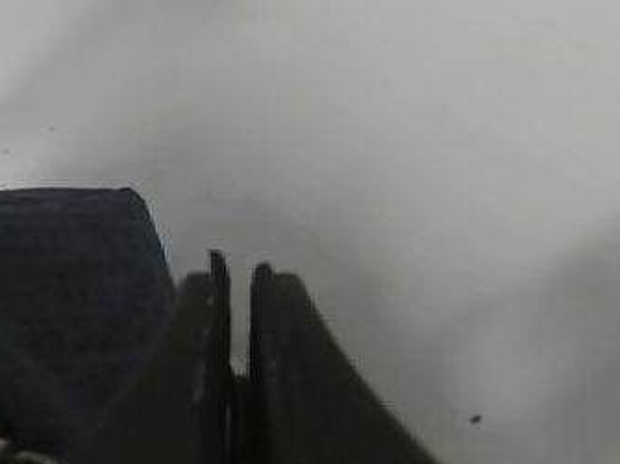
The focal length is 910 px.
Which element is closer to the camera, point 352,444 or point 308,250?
point 352,444

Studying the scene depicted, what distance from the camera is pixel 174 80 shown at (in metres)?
0.28

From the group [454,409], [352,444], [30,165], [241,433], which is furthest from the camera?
[30,165]

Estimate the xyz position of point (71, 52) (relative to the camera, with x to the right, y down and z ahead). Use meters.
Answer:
(-0.079, -0.059, 0.294)

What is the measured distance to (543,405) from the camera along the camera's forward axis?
21.4cm

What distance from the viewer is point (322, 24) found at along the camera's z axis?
0.26 meters

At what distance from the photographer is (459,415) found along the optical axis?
0.22m

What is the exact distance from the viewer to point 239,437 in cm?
11.4

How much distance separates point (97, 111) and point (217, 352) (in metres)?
0.20

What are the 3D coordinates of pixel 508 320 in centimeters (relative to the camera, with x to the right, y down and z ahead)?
(4.7, 2.1, 22.2)

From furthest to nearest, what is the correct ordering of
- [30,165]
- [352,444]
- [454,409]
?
[30,165], [454,409], [352,444]

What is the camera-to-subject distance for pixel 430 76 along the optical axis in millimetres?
245

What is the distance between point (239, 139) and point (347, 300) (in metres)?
0.06

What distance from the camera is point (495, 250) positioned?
22.7 cm

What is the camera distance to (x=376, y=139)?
0.25 m

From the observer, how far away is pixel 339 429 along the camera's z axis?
84 mm

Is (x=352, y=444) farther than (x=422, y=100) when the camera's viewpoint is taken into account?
No

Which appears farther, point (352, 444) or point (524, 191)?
point (524, 191)

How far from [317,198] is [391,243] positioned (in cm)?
2.5

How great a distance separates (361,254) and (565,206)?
0.169 feet

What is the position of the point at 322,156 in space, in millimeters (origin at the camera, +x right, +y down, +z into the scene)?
(4, -21, 251)

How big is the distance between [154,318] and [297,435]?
17.0 cm

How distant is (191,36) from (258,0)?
0.94 inches
